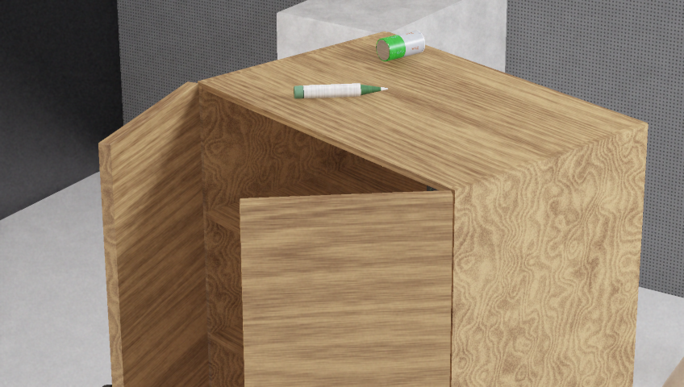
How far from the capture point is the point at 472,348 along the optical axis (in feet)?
6.27

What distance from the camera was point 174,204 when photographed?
82.64 inches

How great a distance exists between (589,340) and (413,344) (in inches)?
9.60

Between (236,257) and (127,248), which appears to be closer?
(127,248)

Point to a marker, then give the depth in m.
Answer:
[334, 90], 2.058 m

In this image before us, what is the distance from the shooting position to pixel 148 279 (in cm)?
206.5

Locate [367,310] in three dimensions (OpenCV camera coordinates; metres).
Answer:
(0.024, 0.111, 1.855)

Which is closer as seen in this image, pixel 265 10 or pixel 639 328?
pixel 639 328

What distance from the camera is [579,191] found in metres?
1.95

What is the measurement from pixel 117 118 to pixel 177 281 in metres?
3.95

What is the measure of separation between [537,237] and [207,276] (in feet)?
1.45

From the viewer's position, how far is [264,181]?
7.257ft

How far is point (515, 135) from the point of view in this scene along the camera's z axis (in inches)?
77.21

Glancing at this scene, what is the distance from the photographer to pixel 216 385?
2.26 meters

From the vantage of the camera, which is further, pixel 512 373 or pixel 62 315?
pixel 62 315

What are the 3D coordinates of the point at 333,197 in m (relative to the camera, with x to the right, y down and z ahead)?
(-0.008, 0.004, 1.813)

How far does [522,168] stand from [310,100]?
28.2 cm

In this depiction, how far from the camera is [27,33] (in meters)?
5.60
